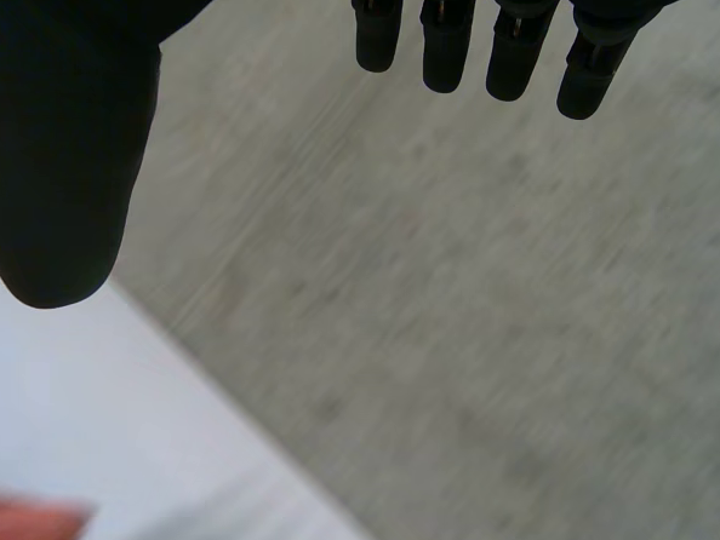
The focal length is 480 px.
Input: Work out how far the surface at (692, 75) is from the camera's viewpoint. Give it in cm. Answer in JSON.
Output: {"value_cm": 47.4}
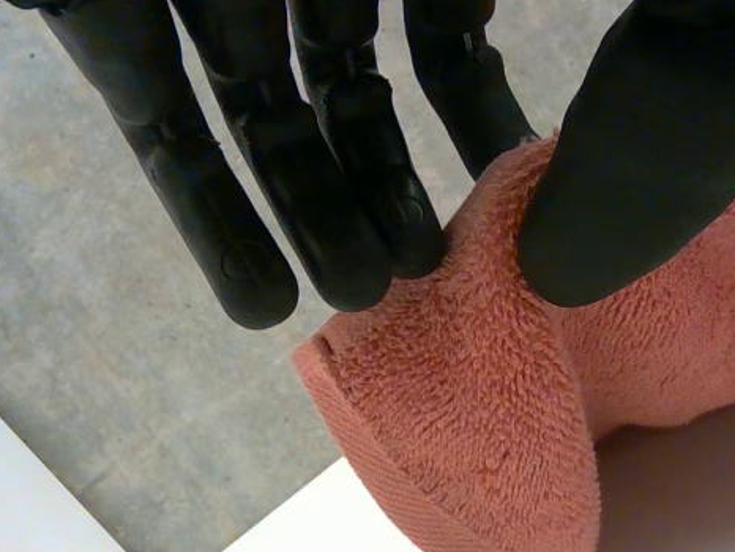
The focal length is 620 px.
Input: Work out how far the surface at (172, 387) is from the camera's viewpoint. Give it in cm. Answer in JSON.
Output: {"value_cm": 63.3}
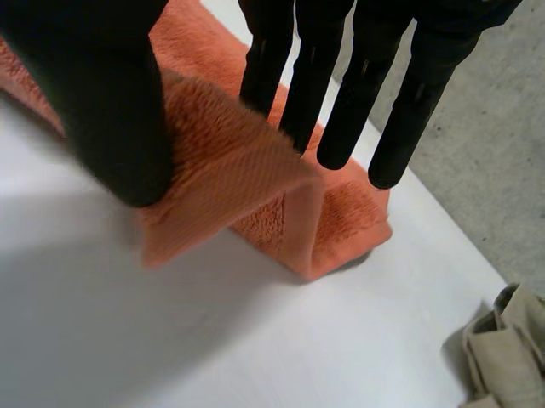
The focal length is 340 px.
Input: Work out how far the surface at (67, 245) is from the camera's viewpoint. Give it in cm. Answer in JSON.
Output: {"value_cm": 11.4}
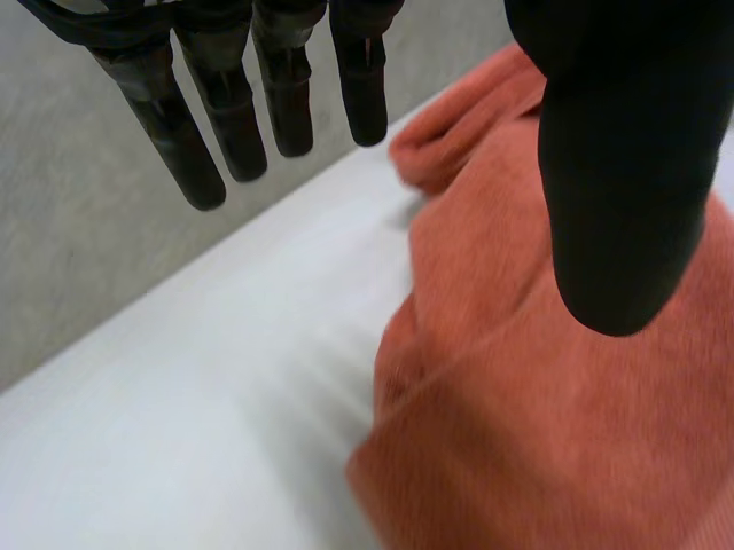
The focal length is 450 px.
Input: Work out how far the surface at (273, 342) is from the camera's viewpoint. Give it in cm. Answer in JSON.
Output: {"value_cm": 43.9}
